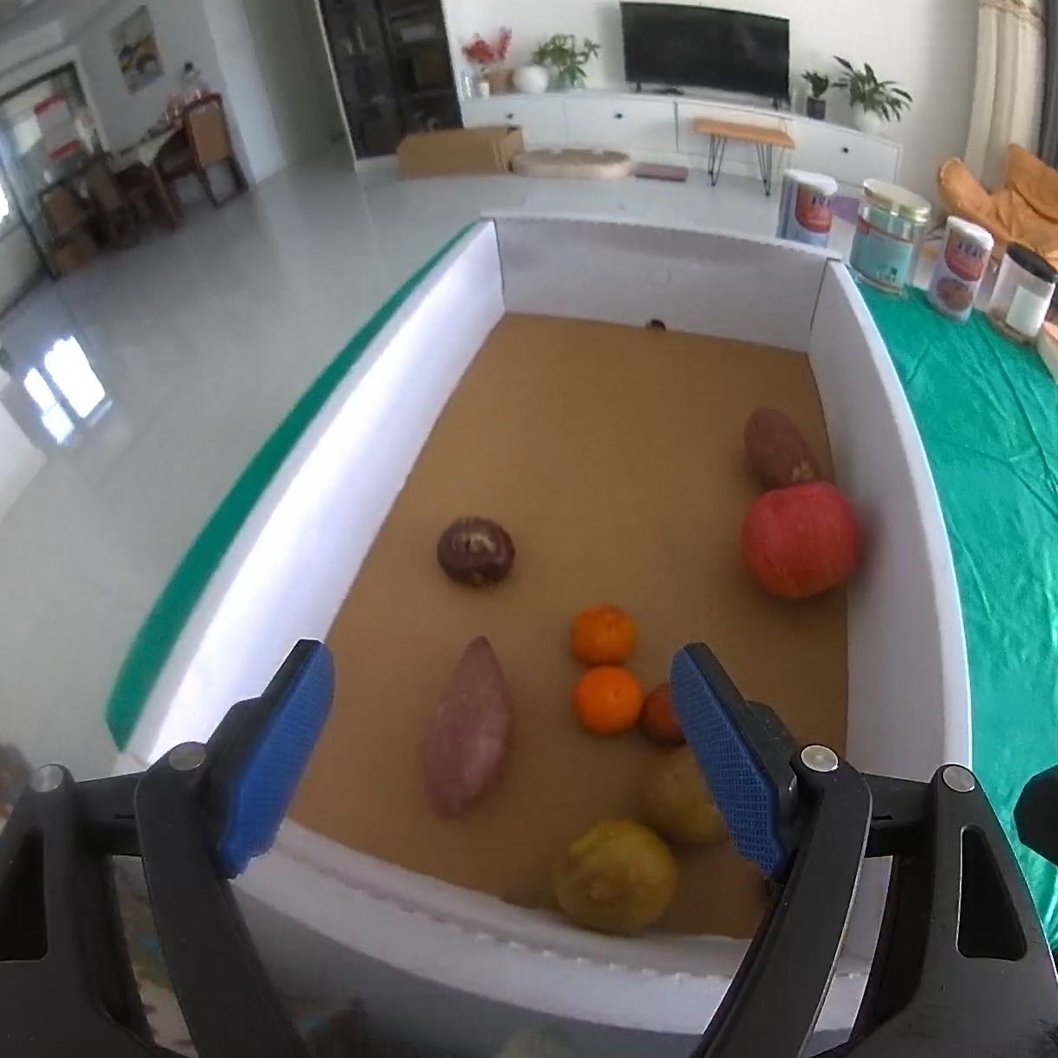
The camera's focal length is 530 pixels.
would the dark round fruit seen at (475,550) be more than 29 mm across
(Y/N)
Y.
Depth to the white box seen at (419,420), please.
34.2 cm.
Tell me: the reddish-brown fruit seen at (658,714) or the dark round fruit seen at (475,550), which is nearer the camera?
The reddish-brown fruit.
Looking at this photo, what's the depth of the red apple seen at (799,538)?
22.0 cm.
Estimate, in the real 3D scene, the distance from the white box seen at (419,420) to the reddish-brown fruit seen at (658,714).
22.9 cm.
